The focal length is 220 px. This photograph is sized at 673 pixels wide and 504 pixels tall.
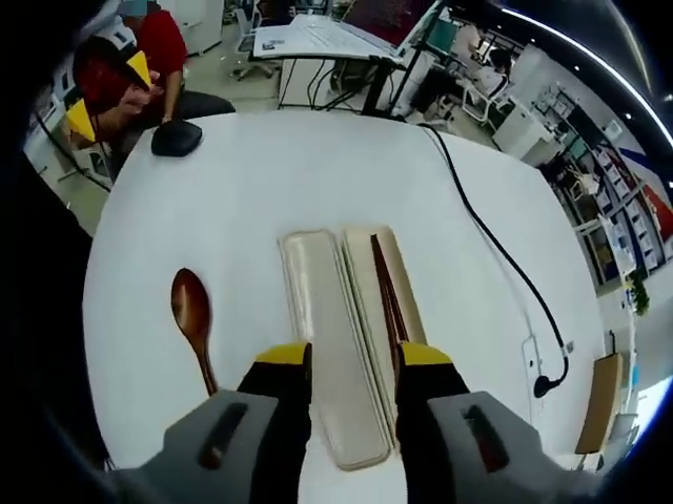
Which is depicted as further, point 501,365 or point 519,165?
point 519,165

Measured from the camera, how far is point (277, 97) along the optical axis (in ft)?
5.54

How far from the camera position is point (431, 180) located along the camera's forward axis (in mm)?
322

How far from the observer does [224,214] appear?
21.1cm

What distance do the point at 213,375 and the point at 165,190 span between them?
223 mm

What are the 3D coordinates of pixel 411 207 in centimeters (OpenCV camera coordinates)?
(8.2, -4.9, 28.0)

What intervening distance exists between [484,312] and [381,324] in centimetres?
14.6

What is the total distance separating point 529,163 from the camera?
2.58m

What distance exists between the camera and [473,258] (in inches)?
10.50

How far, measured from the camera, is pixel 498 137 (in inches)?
95.60

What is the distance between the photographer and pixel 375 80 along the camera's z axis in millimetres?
479

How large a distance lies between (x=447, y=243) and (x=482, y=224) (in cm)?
8.2

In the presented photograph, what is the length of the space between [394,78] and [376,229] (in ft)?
5.75

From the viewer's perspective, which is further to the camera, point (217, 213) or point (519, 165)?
point (519, 165)

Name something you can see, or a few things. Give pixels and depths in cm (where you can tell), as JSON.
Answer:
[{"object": "spoon", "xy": [194, 320], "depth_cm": 14.7}, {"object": "dark mouse", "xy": [177, 138], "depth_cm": 22.6}, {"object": "black cable", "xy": [498, 246]}, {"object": "open tray", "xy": [402, 277], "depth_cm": 20.5}]

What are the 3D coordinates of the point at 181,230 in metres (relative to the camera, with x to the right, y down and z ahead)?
(-0.178, -0.016, 0.188)

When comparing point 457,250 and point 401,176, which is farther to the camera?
point 401,176

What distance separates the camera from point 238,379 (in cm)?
14.3
